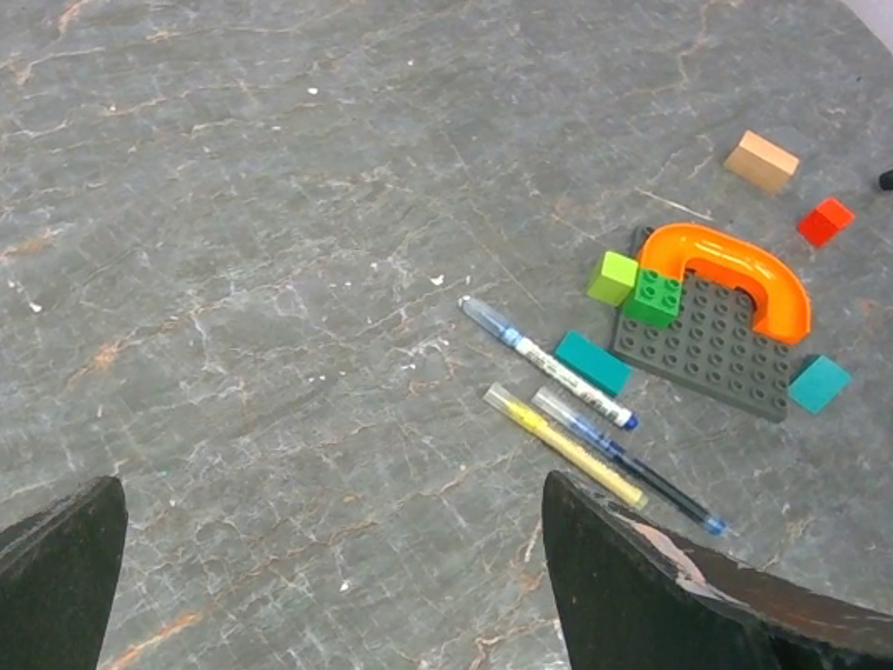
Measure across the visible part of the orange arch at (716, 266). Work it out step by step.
Physical span ≈ 12.5 cm
Edges: (655, 231), (810, 319)
Apparent span = √((810 - 655)² + (319 - 231)²) = 178 px
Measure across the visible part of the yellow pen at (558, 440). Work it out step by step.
Physical span ≈ 11.7 cm
Edges: (488, 390), (643, 502)
Apparent span = √((643 - 488)² + (502 - 390)²) = 191 px
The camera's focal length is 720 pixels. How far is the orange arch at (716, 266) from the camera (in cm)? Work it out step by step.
Depth = focal length · physical span / apparent span = 720 · 12.5 / 178 = 50.6 cm
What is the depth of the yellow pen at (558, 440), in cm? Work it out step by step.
Depth = focal length · physical span / apparent span = 720 · 11.7 / 191 = 44.1 cm
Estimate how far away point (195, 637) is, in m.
0.37
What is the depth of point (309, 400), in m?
0.45
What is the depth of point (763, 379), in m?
0.50
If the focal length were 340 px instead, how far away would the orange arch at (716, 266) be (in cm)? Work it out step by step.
Depth = focal length · physical span / apparent span = 340 · 12.5 / 178 = 23.9 cm
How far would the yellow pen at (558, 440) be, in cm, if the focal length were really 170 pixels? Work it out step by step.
Depth = focal length · physical span / apparent span = 170 · 11.7 / 191 = 10.4 cm
